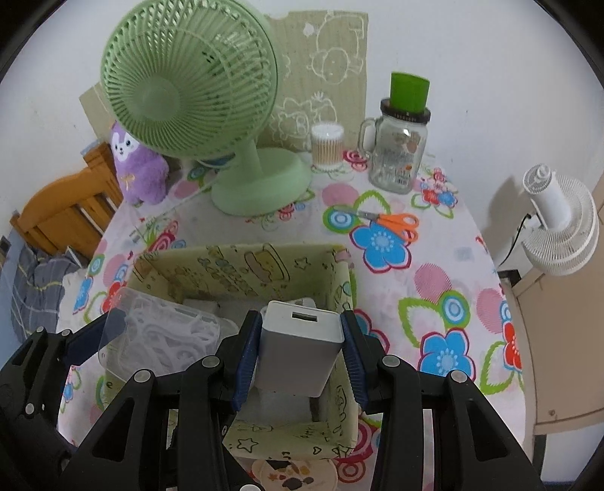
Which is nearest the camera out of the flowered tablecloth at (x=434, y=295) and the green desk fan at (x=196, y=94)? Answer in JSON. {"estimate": "green desk fan"}
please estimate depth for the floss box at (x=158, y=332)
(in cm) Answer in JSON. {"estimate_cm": 11.7}
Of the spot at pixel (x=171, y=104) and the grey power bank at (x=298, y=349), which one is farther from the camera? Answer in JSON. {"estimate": "spot at pixel (x=171, y=104)"}
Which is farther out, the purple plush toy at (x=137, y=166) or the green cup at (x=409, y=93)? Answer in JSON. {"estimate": "purple plush toy"}
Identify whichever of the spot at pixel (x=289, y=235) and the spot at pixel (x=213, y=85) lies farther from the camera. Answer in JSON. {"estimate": "spot at pixel (x=289, y=235)"}
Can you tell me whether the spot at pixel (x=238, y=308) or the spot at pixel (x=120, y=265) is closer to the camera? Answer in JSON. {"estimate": "spot at pixel (x=238, y=308)"}
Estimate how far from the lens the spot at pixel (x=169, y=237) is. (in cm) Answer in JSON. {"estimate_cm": 34.2}
